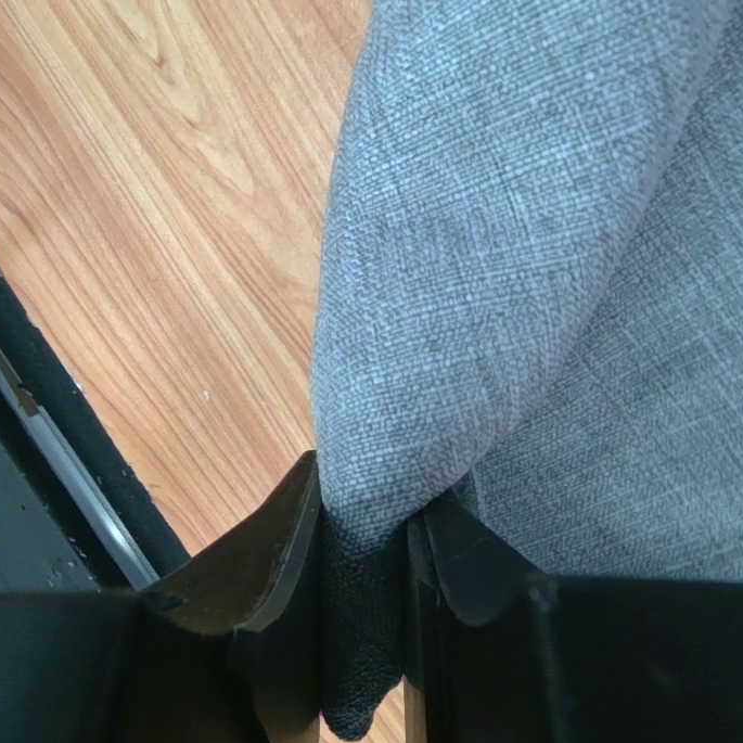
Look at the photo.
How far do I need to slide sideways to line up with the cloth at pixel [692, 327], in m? right 0.061m
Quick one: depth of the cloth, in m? about 0.127m
